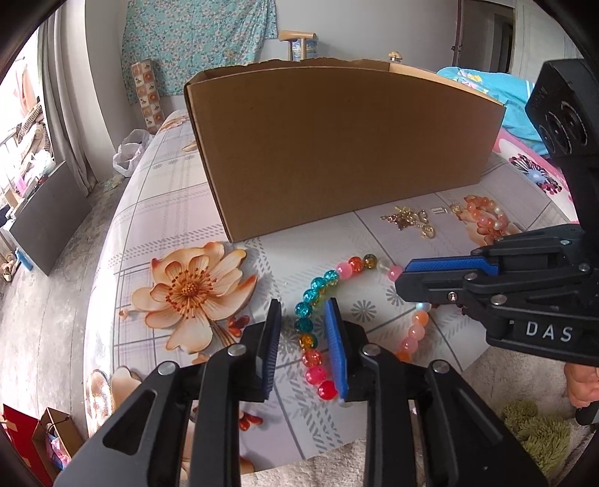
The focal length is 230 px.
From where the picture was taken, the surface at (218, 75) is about 23.1 centimeters away.
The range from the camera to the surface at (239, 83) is 8.4 centimeters.
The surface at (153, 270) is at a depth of 15.0 centimeters.
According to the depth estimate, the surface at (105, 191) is 115.8 centimeters from the camera.
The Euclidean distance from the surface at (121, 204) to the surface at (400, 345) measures 31.8 centimeters.
